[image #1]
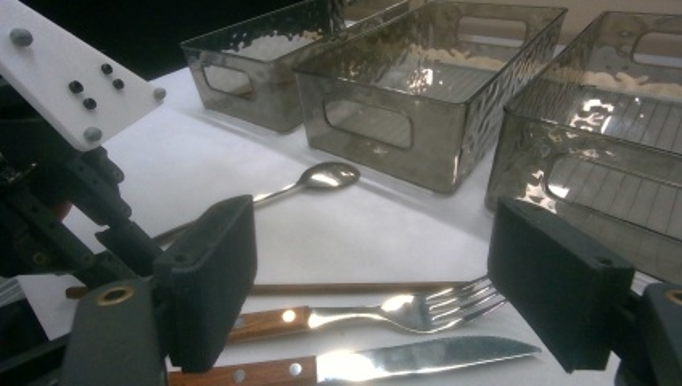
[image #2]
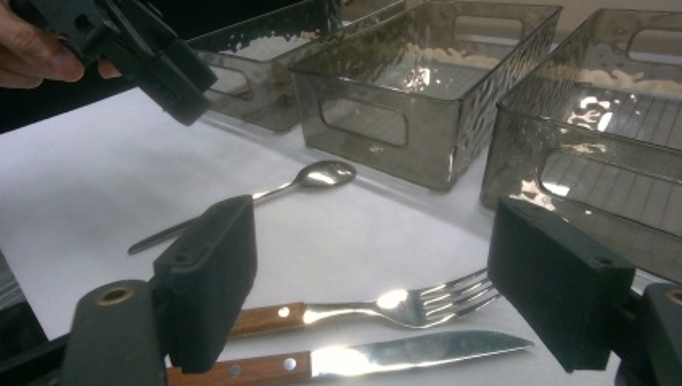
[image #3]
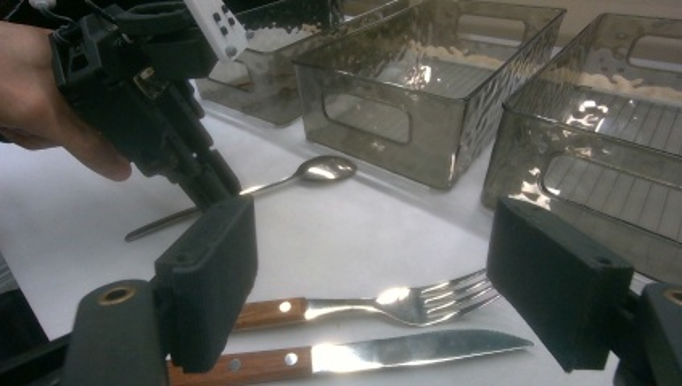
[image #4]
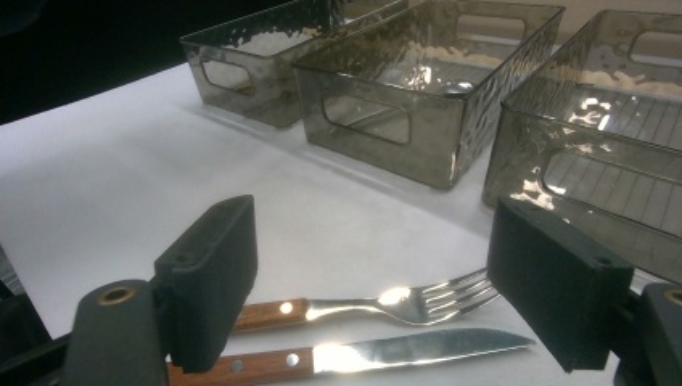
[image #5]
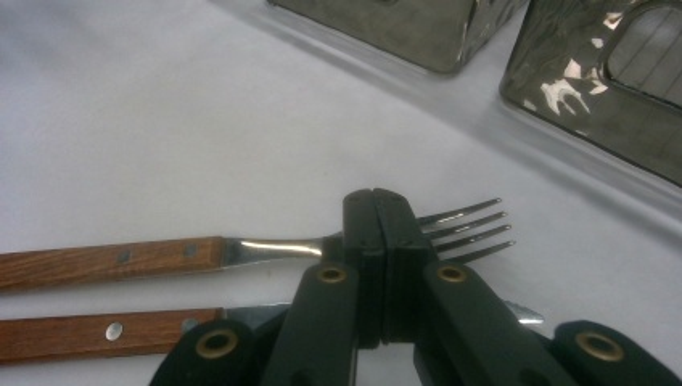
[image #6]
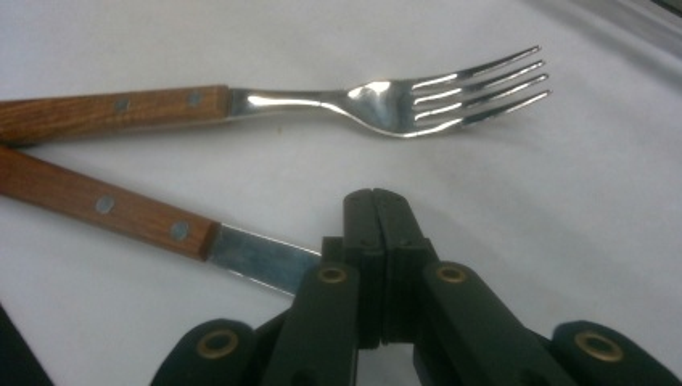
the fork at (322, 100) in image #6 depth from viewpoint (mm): 127
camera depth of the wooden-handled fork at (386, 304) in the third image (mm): 197
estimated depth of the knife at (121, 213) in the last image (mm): 111
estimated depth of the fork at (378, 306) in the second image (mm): 197
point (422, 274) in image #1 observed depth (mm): 215
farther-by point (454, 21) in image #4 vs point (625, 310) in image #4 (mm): 372
